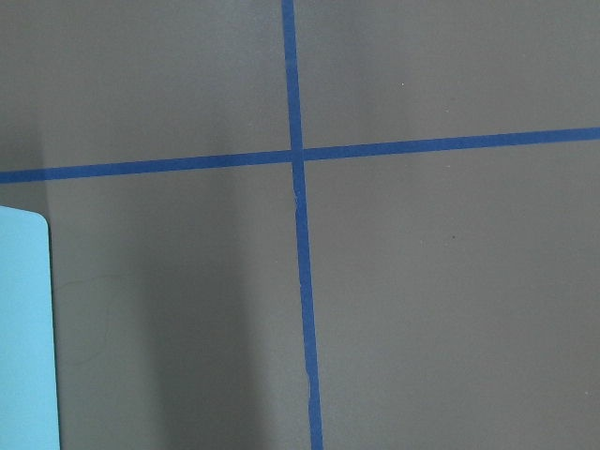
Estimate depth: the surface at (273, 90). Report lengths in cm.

around 36.4 cm

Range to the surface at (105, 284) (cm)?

around 36.4 cm

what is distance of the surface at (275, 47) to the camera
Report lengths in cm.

around 36.4 cm

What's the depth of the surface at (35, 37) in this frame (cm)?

around 36.6 cm

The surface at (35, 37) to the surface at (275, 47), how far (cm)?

around 20.4 cm

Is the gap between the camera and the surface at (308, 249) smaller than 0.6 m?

yes

